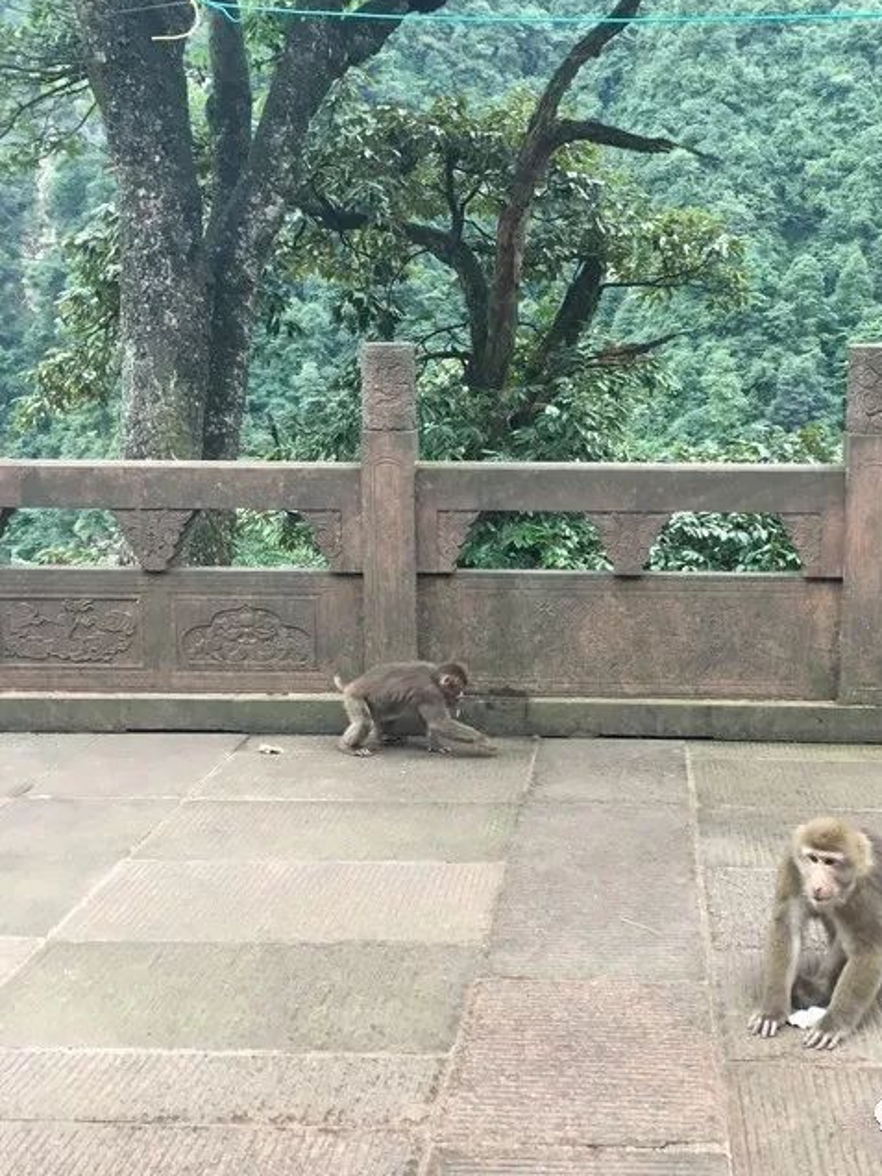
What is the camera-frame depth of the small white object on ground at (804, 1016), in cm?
327.3
